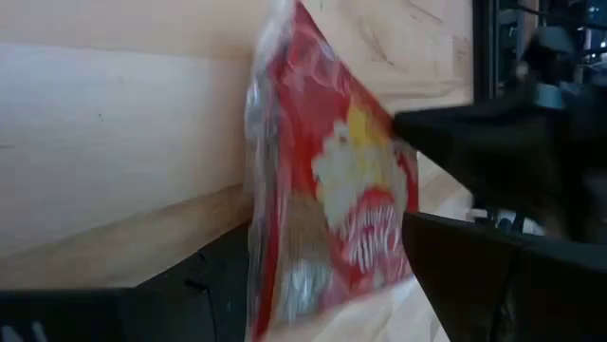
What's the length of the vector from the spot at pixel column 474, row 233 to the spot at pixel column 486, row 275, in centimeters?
Approximately 1.6 cm.
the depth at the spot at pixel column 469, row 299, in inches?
Approximately 2.6 in.
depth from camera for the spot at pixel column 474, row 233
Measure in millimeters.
Approximately 75 mm.
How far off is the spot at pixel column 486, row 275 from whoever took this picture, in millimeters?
Approximately 62 mm.
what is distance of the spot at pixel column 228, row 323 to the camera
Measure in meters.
Approximately 0.072 m.
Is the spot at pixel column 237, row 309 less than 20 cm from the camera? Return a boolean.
True
